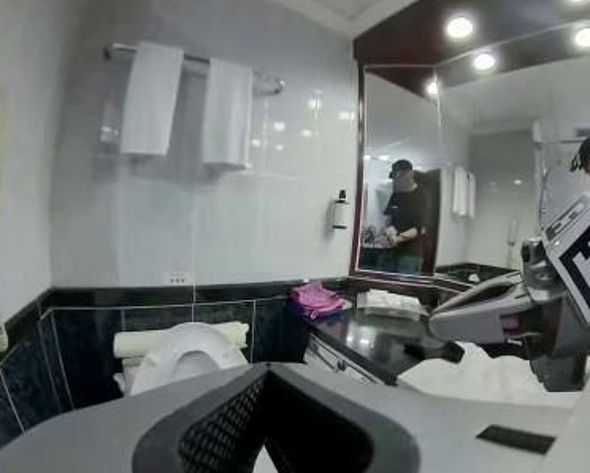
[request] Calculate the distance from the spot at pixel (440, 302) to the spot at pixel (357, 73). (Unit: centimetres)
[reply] Straight line: 114.7 centimetres.
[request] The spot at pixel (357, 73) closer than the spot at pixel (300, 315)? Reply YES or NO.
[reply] NO
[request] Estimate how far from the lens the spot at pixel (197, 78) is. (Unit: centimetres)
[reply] Roughly 68.9 centimetres from the viewpoint.
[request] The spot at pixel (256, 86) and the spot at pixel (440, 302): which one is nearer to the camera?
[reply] The spot at pixel (256, 86) sits closer.
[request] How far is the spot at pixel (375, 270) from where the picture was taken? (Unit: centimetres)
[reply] That's 111.3 centimetres.
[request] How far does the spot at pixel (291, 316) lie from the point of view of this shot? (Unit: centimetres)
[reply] Estimated at 90.2 centimetres.
